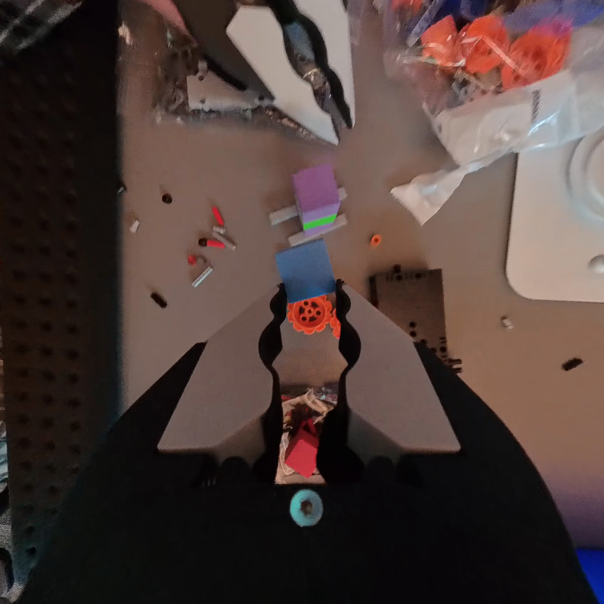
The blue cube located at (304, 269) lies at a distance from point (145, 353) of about 209 mm.
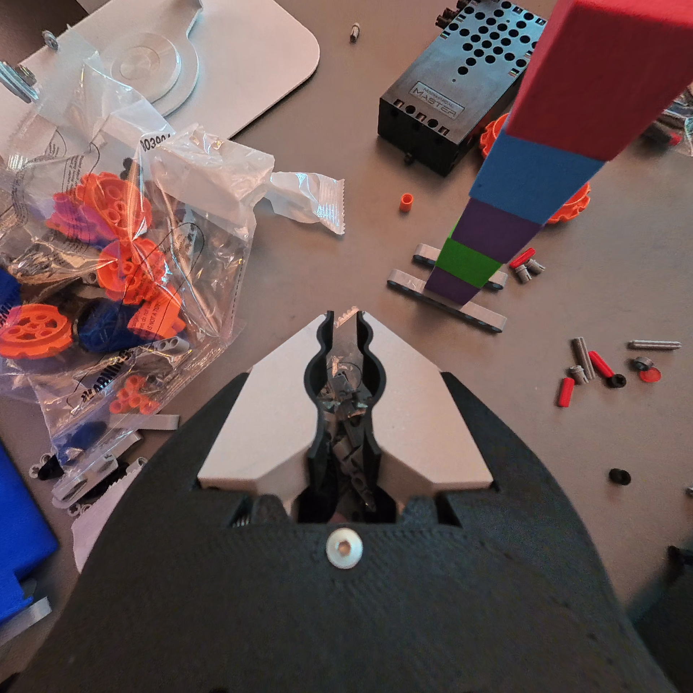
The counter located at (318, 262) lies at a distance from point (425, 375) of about 117 mm.
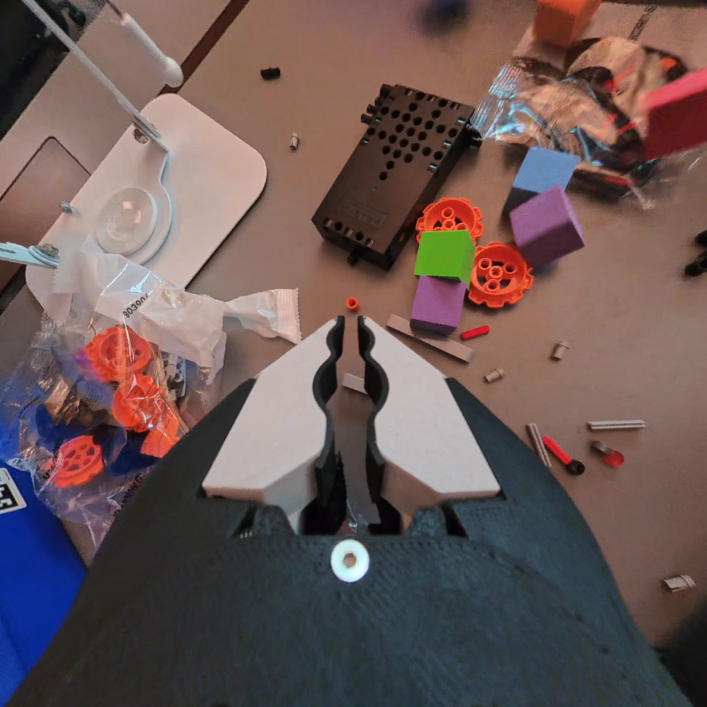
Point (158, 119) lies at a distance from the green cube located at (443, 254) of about 298 mm.
